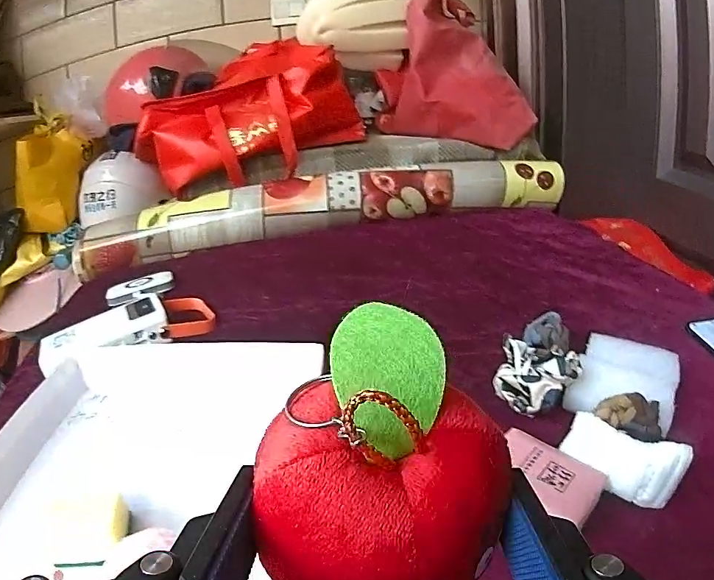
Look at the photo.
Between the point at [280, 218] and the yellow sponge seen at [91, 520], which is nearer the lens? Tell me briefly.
The yellow sponge seen at [91, 520] is the nearer one.
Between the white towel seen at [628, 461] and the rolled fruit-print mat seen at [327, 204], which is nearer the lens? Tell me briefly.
The white towel is the nearer one.
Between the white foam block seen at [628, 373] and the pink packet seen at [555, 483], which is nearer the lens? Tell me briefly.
The pink packet is the nearer one.
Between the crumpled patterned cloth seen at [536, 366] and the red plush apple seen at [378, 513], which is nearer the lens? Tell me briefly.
The red plush apple is the nearer one.
